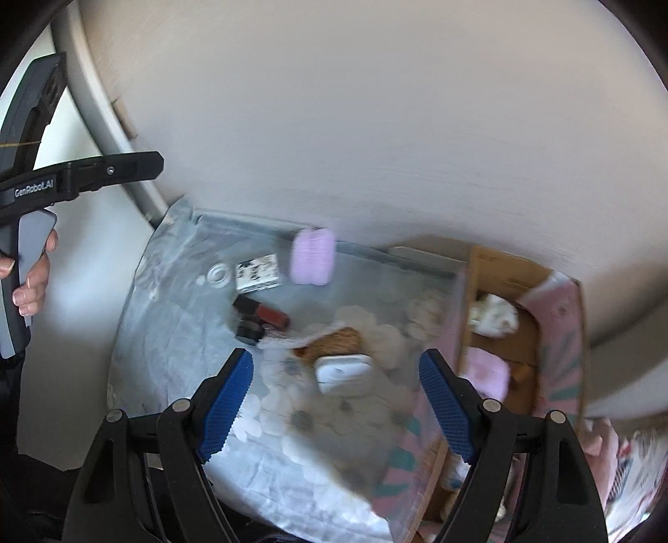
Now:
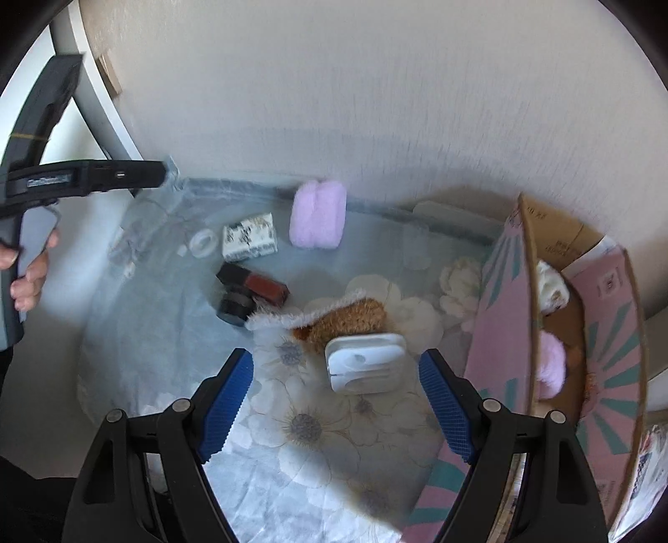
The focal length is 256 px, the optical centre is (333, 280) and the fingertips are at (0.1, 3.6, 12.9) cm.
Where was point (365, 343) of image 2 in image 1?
[344, 360]
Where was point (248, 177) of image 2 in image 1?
[254, 220]
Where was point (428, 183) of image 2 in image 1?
[400, 232]
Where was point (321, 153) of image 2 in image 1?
[314, 205]
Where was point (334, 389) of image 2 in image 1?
[323, 393]
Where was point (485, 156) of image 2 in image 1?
[447, 212]
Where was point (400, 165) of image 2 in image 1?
[377, 218]
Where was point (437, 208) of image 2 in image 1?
[409, 251]
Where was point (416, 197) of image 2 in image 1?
[391, 242]
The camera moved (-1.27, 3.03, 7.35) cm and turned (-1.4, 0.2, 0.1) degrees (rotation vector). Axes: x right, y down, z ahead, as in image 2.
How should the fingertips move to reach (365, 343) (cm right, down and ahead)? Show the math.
Match in image 1: (344, 360)
Lens distortion: small
With the camera's turn undone = (344, 360) rotated by (1.4, -0.2, -0.1) degrees = (343, 353)
Disparity in x = 343 - 365 = -22 px
Pixels from centre = 343 - 333 = 10 px
Depth = (focal length * move right - pixels from centre * move ahead) / disparity = (256 * (-1.27) - 10 * 7.35) / (-22) = (-325.12 - 73.5) / (-22) = -398.62 / (-22) = 18.1 cm
Right of the camera ~ 2.3 cm
Down from the camera ~ 4.6 cm
Offset = (right, down, depth) - fingertips = (2.3, 4.6, 18.1) - (0.1, 3.6, 12.9) = (2.2, 1.0, 5.2) cm
Is that point where the fingertips would close? no
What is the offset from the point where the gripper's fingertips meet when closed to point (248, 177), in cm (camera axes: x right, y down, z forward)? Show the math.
Match in image 1: (254, 220)
Lens distortion: too large to triangulate
Depth by eye ~ 29.5 cm
Right of the camera ~ -10.8 cm
Down from the camera ~ -13.1 cm
Offset = (right, down, depth) - fingertips = (-10.8, -13.1, 29.5) - (0.1, 3.6, 12.9) = (-10.9, -16.7, 16.6) cm
Is that point where the fingertips would close? no
